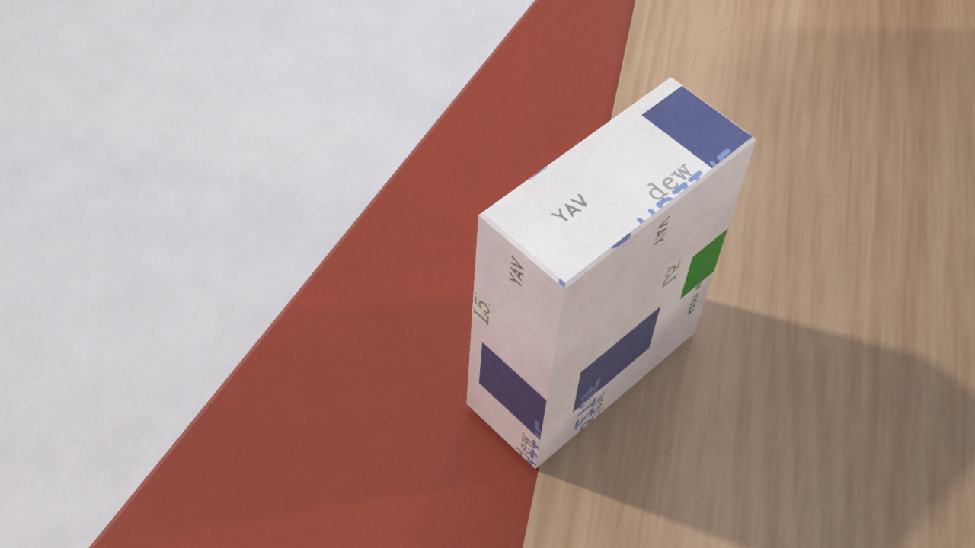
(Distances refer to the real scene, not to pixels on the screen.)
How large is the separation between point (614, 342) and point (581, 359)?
1.4 cm

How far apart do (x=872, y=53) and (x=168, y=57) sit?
3.627ft

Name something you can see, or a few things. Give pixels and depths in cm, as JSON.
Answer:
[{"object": "box", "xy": [599, 266], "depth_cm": 28.0}]

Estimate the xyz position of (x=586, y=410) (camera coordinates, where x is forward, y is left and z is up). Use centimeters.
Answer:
(34.1, -2.6, -3.6)

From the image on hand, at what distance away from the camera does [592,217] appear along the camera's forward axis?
0.933 feet

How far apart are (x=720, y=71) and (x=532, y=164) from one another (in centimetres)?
7.6

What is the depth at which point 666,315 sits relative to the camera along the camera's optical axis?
1.109ft

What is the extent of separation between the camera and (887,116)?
423 millimetres

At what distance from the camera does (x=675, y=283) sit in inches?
12.85

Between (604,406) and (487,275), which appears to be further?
(604,406)

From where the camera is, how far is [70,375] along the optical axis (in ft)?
3.869

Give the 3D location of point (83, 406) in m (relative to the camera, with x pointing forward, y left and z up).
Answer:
(1.161, 0.365, -0.120)

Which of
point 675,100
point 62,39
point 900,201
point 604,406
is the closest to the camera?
point 675,100

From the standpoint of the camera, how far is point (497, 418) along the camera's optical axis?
1.119 feet

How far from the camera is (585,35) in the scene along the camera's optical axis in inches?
17.39

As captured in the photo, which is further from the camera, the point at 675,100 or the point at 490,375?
the point at 490,375

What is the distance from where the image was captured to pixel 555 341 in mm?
291

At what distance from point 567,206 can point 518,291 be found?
0.074ft
